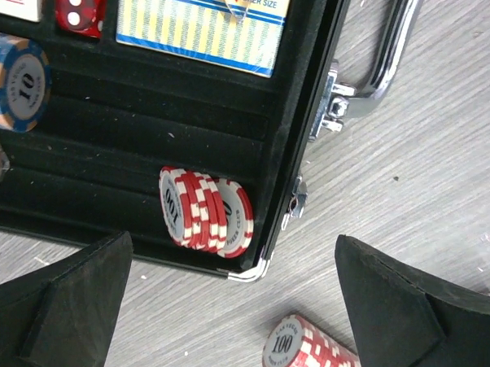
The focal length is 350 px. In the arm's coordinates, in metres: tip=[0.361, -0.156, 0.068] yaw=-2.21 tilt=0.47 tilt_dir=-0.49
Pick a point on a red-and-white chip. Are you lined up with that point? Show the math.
Red-and-white chip: pixel (306, 360)
Where the gripper would land: (234, 221)
Gap right in the image: about 0.041 m
Gap up in the image: about -0.092 m
Image right, in the arm's axes = (cos(yaw), sin(yaw)) = (cos(-2.21), sin(-2.21)) = (-0.597, -0.803)
Image up, in the arm's axes = (-sin(yaw), cos(yaw)) = (0.803, -0.597)
Move = gap right * image right + gap up * image up = 0.041 * (-0.597, -0.803) + (-0.092) * (0.803, -0.597) = (-0.098, 0.022) m
New position = tip + move = (0.361, -0.156) + (-0.098, 0.022) = (0.263, -0.134) m
Length of the move = sqrt((-0.098)^2 + 0.022^2) = 0.100 m
Lined up (within 0.02 m)? 0.100 >= 0.02, so no
